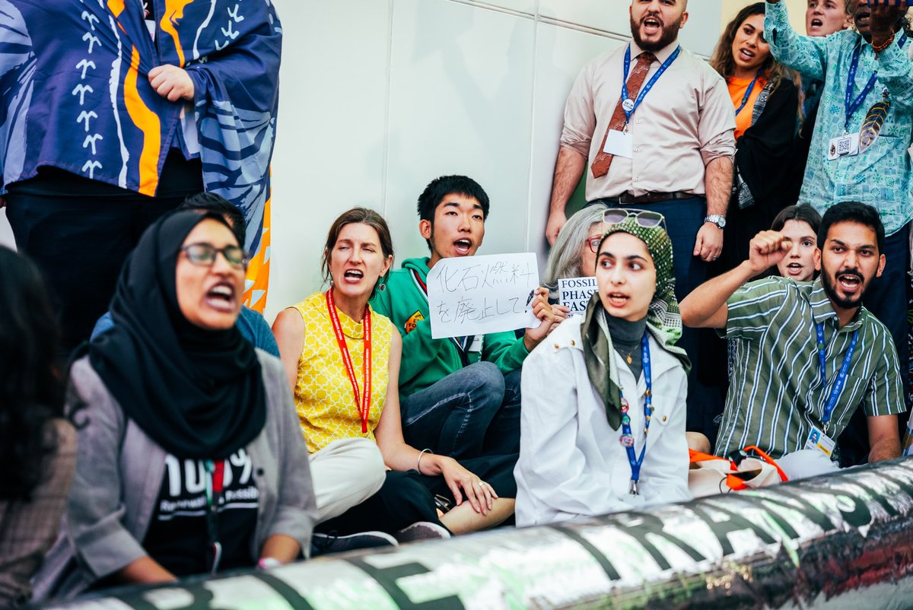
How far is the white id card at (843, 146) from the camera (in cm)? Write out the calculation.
Opposite edges: (828, 150), (858, 142)
Physical span ≈ 14.0 cm
Span in the image = √((858 − 828)² + (150 − 142)²) = 31 px
Focal length ≈ 1010 px
Depth = focal length × physical span / span in the image = 1010 × 14.0 / 31 = 456.1 cm
